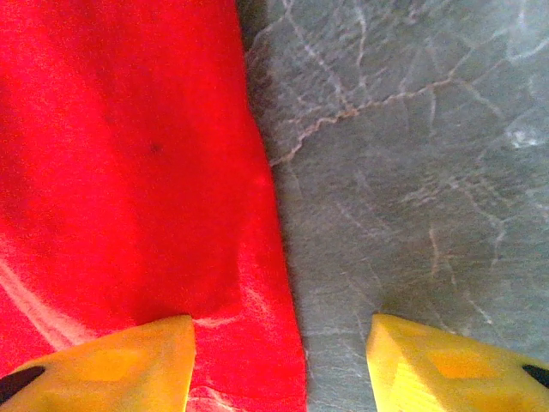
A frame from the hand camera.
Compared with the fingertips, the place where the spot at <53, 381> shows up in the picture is lower.
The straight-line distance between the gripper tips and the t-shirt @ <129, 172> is 6 centimetres.
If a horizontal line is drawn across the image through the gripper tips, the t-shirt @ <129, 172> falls above it.
